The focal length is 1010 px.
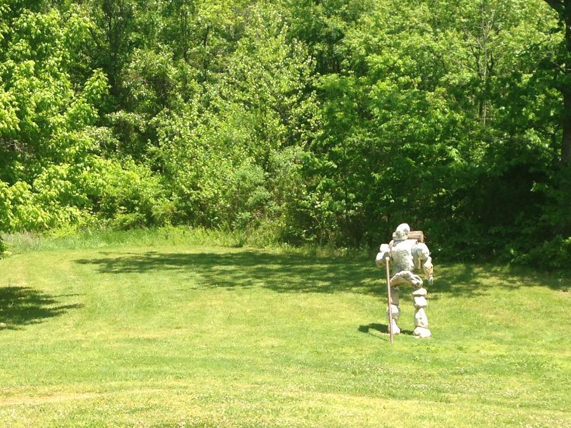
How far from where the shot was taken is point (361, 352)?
1492 centimetres

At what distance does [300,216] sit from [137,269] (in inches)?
275

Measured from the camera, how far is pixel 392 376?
13.0 metres

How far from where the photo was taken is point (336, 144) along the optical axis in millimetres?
30187

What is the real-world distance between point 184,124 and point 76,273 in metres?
13.2

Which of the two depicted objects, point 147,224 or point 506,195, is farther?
point 147,224

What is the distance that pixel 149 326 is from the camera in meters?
18.3

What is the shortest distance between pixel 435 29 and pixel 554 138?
8460 mm

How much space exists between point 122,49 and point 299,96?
968cm

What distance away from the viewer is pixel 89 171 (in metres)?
21.7

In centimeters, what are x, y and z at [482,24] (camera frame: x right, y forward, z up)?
(601, 3085, 575)

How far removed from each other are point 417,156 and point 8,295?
12.0 metres

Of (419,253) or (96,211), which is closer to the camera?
(419,253)

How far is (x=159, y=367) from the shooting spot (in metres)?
13.0

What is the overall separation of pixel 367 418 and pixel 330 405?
2.27 ft

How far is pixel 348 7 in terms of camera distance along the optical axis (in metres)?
44.6

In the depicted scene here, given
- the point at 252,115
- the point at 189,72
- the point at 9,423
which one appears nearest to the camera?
the point at 9,423

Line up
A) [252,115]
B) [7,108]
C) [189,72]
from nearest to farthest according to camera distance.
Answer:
[7,108], [252,115], [189,72]

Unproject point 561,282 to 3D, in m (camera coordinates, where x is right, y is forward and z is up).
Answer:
(6.35, 22.78, -1.56)

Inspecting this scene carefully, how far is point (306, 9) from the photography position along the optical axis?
143ft

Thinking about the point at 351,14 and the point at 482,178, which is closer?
the point at 482,178

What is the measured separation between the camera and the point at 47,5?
22.8 m

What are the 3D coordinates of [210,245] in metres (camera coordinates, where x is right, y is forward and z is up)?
(-2.51, 34.08, -1.07)
